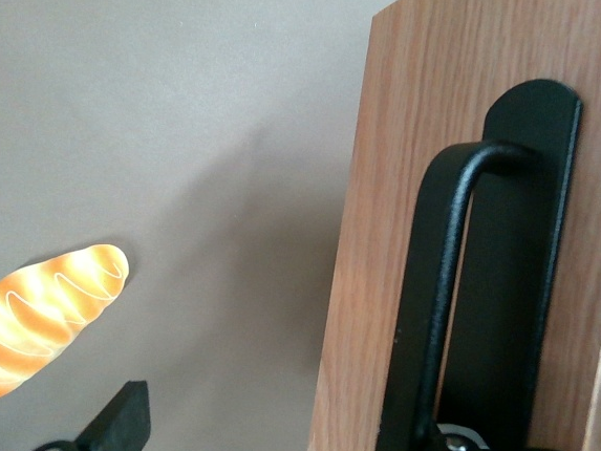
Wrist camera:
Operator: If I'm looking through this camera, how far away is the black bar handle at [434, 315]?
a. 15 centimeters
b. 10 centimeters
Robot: b. 10 centimeters
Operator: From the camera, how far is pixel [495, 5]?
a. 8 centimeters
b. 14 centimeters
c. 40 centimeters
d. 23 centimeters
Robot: b. 14 centimeters
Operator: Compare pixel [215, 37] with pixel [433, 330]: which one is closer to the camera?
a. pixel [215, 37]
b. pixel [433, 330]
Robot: b. pixel [433, 330]
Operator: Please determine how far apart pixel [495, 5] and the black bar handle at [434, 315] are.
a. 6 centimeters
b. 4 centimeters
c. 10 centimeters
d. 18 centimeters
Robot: c. 10 centimeters
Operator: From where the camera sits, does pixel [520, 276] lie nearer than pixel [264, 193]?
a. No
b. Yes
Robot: b. Yes
